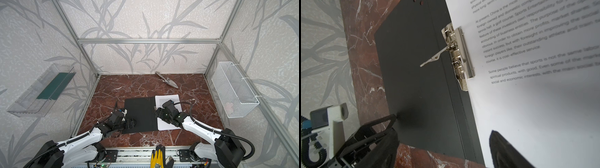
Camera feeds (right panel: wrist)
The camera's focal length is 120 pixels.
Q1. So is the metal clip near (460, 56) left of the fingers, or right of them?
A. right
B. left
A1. A

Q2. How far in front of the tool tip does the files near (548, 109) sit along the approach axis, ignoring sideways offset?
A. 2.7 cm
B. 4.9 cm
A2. A

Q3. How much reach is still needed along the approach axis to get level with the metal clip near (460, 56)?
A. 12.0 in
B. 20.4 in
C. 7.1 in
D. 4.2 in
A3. D

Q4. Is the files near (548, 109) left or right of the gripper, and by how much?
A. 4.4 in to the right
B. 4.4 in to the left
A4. A

